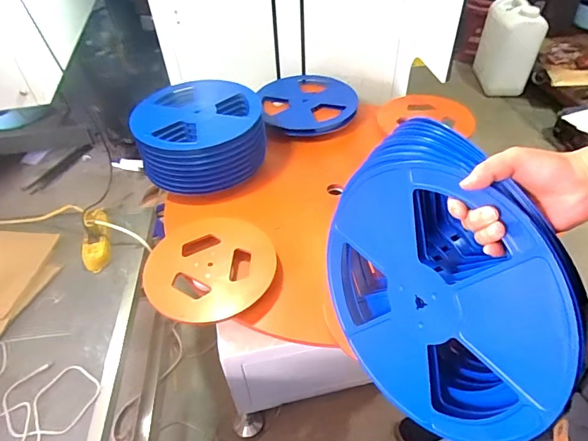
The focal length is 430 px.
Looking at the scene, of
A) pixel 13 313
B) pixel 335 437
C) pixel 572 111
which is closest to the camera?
pixel 13 313

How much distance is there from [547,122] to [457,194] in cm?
201.9

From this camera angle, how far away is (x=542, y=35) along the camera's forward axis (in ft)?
7.118

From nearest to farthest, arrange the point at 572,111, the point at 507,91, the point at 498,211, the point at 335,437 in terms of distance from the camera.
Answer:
the point at 498,211 → the point at 335,437 → the point at 572,111 → the point at 507,91

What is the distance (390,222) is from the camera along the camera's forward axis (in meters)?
0.509

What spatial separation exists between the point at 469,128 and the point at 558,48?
1458 millimetres

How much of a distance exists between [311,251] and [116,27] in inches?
73.73

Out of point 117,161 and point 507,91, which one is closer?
point 117,161

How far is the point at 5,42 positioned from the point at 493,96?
2316 mm

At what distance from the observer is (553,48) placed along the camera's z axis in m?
2.209

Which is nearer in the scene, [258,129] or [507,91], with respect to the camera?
[258,129]

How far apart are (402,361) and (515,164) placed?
0.933 feet

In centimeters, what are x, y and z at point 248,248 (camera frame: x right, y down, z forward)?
(-10.2, 6.3, 95.9)

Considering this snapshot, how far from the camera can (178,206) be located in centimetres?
104.6

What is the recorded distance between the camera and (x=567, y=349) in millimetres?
373

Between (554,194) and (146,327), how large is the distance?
4.043ft

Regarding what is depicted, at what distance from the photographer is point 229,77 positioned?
5.860 ft

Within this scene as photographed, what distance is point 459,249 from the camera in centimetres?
49.7

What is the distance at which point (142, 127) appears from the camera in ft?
3.336

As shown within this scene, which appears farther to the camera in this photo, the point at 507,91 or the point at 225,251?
the point at 507,91

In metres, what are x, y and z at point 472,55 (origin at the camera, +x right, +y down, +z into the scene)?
(1.040, -0.966, 2.488)

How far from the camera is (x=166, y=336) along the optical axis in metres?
1.321

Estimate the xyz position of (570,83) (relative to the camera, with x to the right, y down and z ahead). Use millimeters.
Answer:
(1349, -668, 2075)
